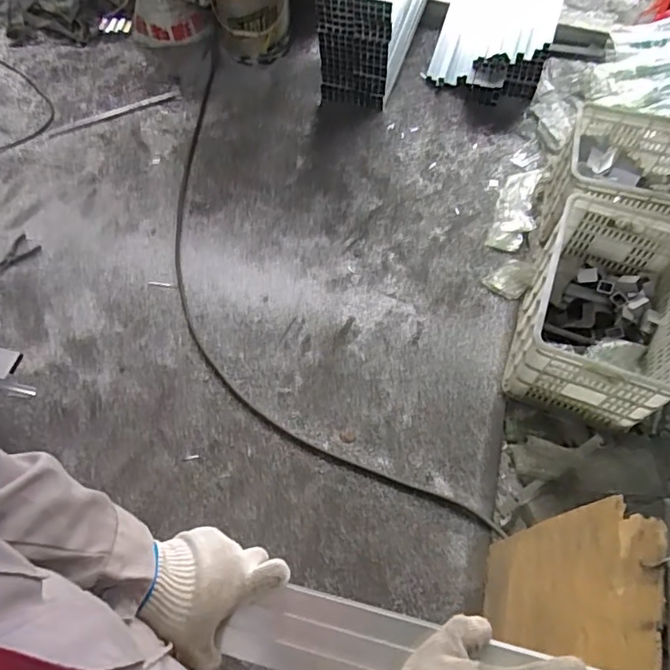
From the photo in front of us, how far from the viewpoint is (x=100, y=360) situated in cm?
153.2

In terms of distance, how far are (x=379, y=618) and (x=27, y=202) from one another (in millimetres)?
1833

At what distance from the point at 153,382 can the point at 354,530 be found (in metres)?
0.686

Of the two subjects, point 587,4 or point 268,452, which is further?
point 587,4

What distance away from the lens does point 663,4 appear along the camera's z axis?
211.0 centimetres

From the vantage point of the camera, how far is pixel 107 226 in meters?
1.754

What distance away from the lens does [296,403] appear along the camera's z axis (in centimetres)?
147.2

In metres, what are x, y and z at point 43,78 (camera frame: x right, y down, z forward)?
(-1.151, -1.009, 2.086)

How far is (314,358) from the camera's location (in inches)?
61.05

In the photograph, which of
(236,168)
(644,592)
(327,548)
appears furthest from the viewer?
(236,168)

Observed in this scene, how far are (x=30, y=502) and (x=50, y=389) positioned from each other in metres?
1.215

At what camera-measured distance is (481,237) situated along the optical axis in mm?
1711

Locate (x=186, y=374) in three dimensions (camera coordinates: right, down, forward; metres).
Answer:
(-0.423, 0.113, 1.513)

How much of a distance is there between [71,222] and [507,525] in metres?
1.612

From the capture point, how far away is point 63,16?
84.81 inches

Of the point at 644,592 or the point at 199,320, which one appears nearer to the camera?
the point at 644,592

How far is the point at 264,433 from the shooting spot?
4.722 ft

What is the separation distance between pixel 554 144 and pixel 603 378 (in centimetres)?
100.8

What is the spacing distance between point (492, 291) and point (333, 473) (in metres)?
0.724

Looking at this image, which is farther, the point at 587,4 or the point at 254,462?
the point at 587,4

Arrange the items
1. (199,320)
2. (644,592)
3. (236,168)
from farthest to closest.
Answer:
(236,168), (199,320), (644,592)

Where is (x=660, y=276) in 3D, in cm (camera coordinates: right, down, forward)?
(91.5, -16.5, 151.7)

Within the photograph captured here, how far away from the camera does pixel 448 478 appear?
1388 mm
